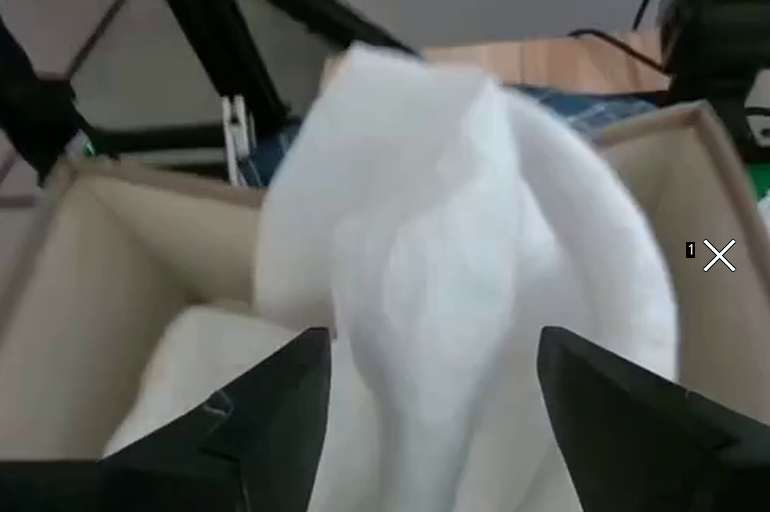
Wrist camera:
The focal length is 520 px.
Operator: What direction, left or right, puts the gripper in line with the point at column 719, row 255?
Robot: Right.
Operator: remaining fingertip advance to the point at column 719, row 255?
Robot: About 0.08m.
